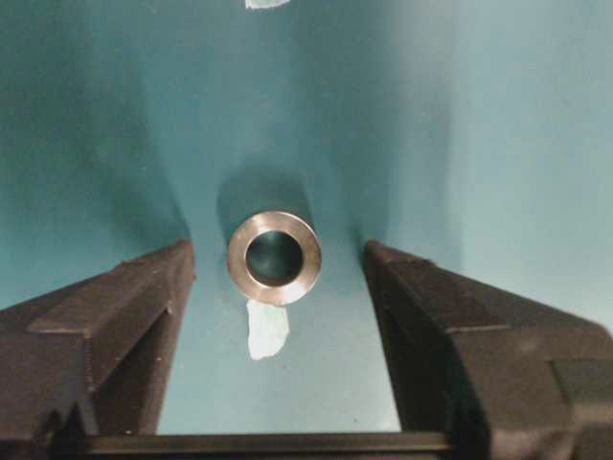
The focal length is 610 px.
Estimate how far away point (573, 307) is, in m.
0.167
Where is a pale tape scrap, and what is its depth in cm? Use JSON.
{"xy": [266, 330], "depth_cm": 16.7}
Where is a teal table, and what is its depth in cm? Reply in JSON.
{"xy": [536, 144], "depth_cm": 15.8}
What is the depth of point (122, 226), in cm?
16.0
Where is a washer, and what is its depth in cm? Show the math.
Position in the image: (274, 256)
Edge pixels: (242, 290), (308, 224)
Apparent span = √((308 − 242)² + (290 − 224)²) = 93 px
Real span ≈ 2.4 cm
Distance from the camera = focal length × real span ÷ apparent span = 610 × 2.4 ÷ 93 = 15.7 cm
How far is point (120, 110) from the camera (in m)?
0.155
